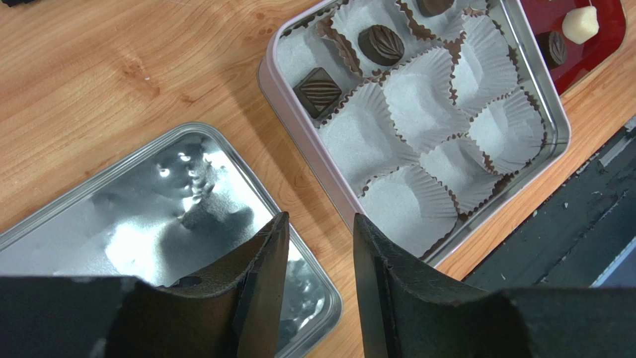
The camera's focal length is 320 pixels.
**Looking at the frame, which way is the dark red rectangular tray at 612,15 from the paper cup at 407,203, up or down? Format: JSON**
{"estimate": "up"}

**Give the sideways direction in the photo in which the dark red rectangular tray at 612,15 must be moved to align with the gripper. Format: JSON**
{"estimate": "left"}

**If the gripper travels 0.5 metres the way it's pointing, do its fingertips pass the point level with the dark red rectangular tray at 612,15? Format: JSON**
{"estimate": true}

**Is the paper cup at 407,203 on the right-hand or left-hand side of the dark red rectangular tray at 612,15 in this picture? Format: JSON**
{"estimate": "left"}

